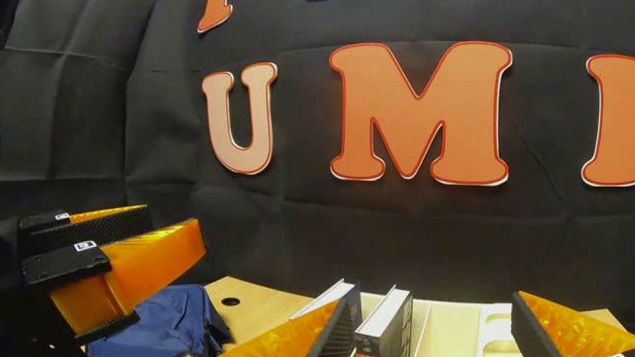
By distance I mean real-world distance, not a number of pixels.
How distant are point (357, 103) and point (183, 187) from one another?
0.65 metres

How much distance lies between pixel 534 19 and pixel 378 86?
35.0 centimetres

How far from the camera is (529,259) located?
0.52 meters

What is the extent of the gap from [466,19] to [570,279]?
2.220 ft

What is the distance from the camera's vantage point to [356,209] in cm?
65.7

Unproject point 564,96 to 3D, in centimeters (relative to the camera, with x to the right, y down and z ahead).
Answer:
(44.3, -17.5, 41.9)

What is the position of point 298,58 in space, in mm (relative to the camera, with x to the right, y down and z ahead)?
(-57, -294, 644)

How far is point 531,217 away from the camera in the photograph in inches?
19.56

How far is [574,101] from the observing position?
0.41 meters

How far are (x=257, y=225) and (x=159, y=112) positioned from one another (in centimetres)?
48.5

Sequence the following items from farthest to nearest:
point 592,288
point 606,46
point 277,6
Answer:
point 277,6
point 592,288
point 606,46

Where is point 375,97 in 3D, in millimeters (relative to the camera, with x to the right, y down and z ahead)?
(107, -177, 575)

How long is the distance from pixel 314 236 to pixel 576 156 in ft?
1.99

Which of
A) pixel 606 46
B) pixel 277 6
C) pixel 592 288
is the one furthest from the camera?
pixel 277 6

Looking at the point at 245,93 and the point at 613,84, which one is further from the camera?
the point at 245,93

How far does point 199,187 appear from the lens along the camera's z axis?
900 mm

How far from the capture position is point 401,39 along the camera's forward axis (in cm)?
53.4

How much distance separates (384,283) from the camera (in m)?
0.68

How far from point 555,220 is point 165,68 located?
42.43 inches

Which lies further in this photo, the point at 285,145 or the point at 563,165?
the point at 285,145

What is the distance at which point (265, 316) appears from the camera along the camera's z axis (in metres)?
0.71

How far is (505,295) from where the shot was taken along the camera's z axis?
21.85 inches

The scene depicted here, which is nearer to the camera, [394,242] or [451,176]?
[451,176]
